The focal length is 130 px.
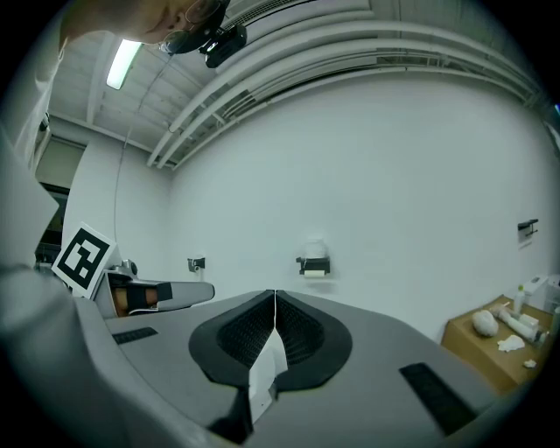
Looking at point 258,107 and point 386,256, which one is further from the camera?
point 258,107

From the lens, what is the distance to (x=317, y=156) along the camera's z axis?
0.780m

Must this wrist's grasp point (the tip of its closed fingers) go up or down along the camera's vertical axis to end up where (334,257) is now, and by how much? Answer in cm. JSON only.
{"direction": "down", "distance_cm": 12.7}

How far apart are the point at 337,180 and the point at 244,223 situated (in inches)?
27.01

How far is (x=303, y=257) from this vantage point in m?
0.733

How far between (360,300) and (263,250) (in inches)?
24.96

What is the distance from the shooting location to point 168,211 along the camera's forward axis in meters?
1.654

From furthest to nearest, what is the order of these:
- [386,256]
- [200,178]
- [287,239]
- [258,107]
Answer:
[200,178] > [258,107] > [287,239] > [386,256]

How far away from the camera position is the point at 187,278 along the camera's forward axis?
3.983ft

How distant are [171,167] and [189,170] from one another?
0.541m

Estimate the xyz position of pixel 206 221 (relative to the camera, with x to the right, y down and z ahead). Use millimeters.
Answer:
(-684, -21, 1159)

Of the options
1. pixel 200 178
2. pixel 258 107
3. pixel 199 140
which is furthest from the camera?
pixel 199 140

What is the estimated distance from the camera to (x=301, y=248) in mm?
749

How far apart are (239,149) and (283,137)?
458mm

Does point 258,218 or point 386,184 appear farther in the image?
point 258,218

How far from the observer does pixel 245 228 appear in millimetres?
943

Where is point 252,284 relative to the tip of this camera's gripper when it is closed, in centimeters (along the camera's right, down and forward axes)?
(-17.8, 36.6, 74.8)

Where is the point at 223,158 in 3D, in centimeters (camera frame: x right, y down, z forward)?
(-56.4, -66.0, 120.1)

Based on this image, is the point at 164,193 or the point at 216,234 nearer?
the point at 216,234

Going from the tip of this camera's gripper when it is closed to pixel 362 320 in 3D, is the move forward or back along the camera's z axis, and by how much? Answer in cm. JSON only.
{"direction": "back", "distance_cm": 5.1}

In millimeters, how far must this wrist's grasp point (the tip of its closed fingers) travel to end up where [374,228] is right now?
688

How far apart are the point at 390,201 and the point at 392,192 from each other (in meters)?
0.056

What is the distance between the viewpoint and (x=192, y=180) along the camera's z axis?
4.659 feet

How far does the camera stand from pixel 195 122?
3.473ft

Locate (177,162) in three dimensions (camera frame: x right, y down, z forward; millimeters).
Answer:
(-1608, -973, 1667)

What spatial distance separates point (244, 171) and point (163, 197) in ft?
5.302

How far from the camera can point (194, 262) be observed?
104.7cm
